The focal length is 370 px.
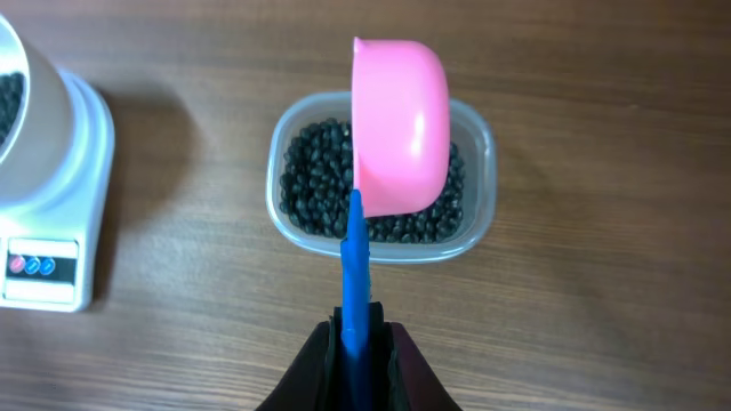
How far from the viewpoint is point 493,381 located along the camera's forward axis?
0.301 m

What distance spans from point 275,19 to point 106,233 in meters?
0.261

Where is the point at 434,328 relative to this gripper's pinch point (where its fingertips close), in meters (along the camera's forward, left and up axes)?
(0.216, -0.062, -0.069)

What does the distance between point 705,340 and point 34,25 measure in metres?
0.692

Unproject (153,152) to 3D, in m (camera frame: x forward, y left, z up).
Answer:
(0.352, 0.199, 0.050)

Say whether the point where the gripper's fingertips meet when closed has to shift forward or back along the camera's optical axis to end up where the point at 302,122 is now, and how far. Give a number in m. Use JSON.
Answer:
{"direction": "forward", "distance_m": 0.185}

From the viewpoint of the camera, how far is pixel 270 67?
35.9 cm

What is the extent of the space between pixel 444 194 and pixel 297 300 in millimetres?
155

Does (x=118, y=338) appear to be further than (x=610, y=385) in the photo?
Yes

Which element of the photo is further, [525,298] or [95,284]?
[95,284]

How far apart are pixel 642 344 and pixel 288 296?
0.970ft

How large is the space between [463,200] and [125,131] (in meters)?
0.325

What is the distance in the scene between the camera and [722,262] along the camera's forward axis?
0.306 metres

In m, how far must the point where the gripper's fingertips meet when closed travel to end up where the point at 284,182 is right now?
0.187

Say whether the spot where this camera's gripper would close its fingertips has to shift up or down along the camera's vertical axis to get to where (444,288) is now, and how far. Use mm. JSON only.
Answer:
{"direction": "down", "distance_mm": 36}

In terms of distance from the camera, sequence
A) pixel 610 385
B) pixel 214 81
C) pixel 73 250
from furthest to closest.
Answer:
1. pixel 214 81
2. pixel 73 250
3. pixel 610 385

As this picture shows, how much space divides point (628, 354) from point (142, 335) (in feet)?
1.353

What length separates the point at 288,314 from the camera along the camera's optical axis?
0.320 metres

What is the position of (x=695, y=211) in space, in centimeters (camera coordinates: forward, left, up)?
(31.4, -28.5, -0.6)

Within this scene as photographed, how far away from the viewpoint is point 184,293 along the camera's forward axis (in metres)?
0.328

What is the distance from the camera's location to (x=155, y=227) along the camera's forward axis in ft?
1.116

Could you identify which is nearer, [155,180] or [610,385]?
[610,385]

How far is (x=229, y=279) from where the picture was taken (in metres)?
0.328

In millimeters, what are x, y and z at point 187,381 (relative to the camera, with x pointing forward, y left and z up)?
(316, 149, -152)

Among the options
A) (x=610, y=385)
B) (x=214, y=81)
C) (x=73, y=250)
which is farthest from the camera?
(x=214, y=81)

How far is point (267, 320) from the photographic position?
32.0cm

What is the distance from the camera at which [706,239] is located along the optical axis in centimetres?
30.9
